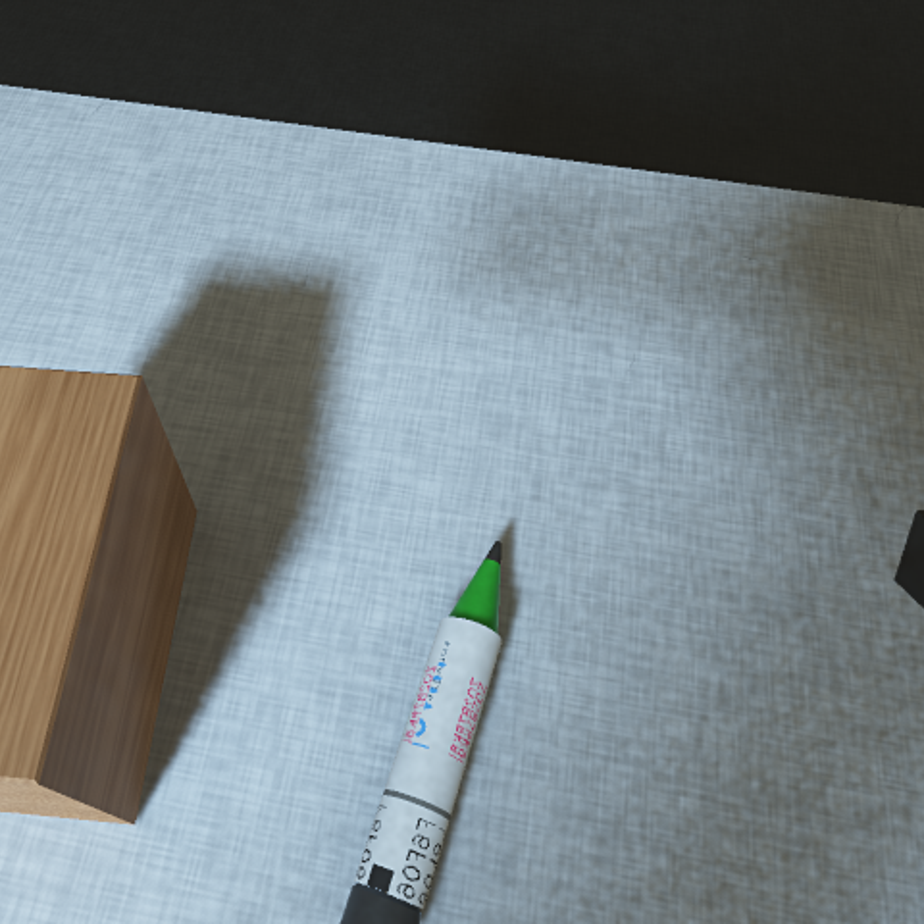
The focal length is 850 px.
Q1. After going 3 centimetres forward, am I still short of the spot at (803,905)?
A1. yep

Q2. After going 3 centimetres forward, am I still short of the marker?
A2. yep

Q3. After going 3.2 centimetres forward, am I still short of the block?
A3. yep

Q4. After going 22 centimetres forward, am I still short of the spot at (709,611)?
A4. nope

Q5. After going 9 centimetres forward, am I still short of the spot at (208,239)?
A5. yep

